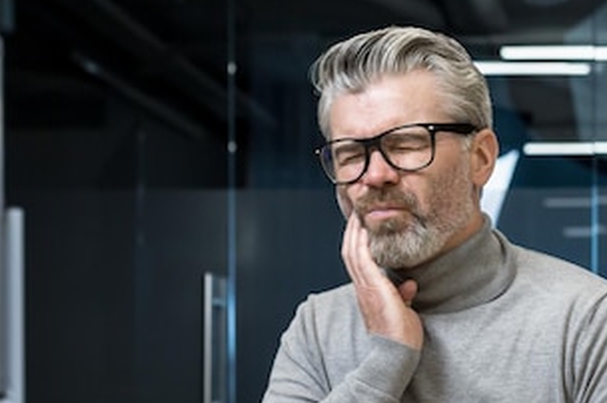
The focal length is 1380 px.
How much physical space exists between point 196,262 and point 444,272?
2.20 meters

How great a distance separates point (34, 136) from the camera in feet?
13.1

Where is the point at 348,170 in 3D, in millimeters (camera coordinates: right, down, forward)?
(58, -39, 1769)

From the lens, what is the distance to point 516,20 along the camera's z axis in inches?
153

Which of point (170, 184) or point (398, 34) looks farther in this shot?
point (170, 184)

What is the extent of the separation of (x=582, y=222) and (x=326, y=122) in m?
2.16

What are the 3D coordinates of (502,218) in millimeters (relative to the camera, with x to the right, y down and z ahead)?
(553, 47, 3823)

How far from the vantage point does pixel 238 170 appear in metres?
3.92

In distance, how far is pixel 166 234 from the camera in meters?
3.95

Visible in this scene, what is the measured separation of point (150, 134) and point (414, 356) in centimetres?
240

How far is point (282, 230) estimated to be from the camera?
3.91 m

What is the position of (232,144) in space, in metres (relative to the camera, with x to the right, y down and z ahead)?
(-0.20, -0.16, 3.92)

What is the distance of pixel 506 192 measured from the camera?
12.6 ft

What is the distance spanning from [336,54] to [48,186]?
7.70ft

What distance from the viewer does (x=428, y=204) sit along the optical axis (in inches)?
69.6

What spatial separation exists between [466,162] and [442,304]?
0.19 meters

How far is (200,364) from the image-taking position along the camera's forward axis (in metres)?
3.94

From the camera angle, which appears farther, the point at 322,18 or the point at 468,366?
the point at 322,18

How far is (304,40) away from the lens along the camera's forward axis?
395 centimetres

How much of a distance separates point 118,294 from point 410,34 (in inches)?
92.8

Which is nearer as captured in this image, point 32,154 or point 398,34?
point 398,34
